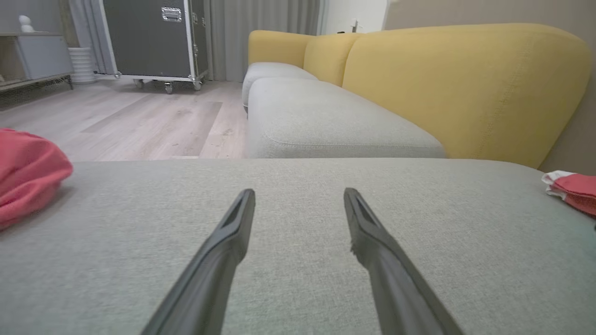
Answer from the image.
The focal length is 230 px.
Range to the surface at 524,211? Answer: 0.290 m
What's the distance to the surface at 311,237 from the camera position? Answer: 0.211 m
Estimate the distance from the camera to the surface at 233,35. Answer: 3.047 m
